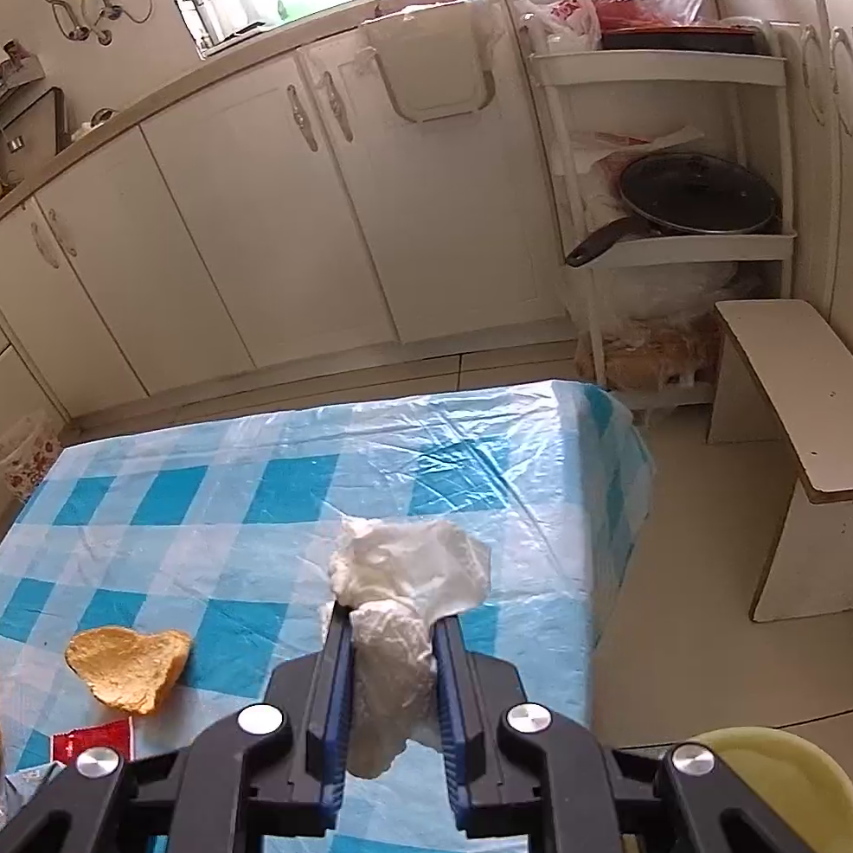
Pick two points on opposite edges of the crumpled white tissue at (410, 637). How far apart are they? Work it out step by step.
Physical size ~ 4.6 cm
Edges: (410, 522), (410, 739)
Size in pixels = 739 - 522 = 217 px
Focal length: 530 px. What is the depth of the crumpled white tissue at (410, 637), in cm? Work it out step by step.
Depth = focal length * physical size / size in pixels = 530 * 4.6 / 217 = 11.2 cm
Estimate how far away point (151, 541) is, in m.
0.34
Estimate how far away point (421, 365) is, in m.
1.17
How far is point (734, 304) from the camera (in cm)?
61.0
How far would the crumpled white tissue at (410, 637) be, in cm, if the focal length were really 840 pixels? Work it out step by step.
Depth = focal length * physical size / size in pixels = 840 * 4.6 / 217 = 17.8 cm
